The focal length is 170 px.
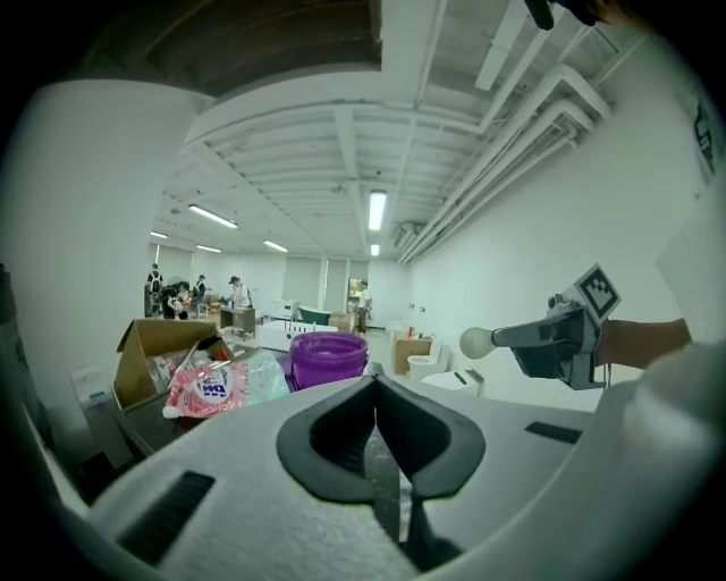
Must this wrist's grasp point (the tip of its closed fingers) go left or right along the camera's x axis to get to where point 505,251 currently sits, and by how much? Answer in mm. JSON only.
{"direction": "right", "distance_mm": 1433}

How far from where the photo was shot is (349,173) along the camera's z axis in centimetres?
166.1

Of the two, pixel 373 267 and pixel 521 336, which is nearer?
pixel 521 336

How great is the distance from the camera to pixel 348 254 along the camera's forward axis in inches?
186.17

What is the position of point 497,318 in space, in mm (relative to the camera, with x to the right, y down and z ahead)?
(1379, 290, 1568)

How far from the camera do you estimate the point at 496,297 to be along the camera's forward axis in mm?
1623

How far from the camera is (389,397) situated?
8.8 cm

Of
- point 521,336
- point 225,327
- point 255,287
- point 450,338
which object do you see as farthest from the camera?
point 255,287

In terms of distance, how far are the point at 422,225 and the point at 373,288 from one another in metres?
2.210

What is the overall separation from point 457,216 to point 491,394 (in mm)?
2380

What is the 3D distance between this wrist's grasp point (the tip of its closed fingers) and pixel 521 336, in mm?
208

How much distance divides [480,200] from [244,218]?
14.591 feet

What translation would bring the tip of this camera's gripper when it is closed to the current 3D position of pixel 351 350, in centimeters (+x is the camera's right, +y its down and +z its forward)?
(-5.0, 9.3, 30.2)

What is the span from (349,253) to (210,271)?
14.185ft

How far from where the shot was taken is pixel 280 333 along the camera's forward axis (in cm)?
297.1

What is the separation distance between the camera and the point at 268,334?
3.000 m

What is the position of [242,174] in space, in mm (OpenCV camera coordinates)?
(-1754, -1634, 1799)

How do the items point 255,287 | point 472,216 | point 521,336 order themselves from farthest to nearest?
point 255,287
point 472,216
point 521,336

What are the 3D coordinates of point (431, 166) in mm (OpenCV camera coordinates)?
(726, -1430, 1642)

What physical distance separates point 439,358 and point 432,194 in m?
2.432

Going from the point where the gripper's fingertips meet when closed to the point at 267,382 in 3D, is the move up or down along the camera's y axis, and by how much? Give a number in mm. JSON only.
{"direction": "down", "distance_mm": 152}

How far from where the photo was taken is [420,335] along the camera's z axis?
3.072 metres

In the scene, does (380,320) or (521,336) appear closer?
(521,336)

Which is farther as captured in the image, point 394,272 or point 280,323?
point 394,272

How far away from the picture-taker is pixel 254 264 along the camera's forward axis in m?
4.627

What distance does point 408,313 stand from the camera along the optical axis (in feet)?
15.479

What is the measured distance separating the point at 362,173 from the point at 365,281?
124.50 inches
